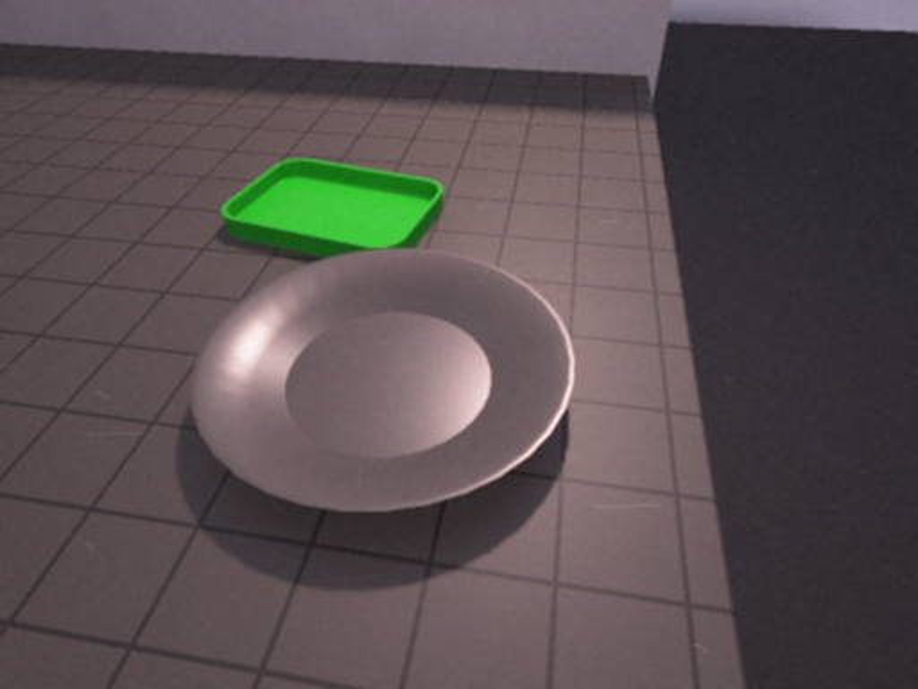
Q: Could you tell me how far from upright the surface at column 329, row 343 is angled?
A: about 90°
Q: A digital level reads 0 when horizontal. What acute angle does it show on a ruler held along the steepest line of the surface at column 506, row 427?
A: about 27°
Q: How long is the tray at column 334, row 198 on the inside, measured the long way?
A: about 13 centimetres
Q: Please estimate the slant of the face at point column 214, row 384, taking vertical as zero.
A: about 63°
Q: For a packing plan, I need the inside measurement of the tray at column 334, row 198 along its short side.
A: about 9 centimetres
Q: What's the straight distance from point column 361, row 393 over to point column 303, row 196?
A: about 22 centimetres
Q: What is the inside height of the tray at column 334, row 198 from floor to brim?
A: about 1 centimetre
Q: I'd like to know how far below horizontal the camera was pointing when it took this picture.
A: about 42°
